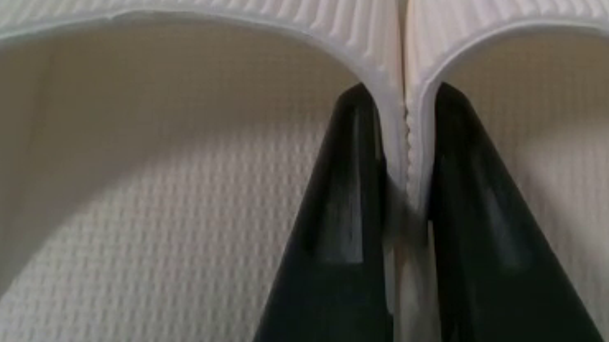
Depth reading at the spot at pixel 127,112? 6.4 inches
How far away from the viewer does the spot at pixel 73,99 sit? 6.0 inches
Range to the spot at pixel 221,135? 6.4 inches
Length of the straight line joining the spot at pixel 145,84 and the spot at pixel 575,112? 4.9 inches
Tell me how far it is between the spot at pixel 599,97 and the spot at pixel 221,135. 4.3 inches
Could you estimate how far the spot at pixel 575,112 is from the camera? 5.7 inches
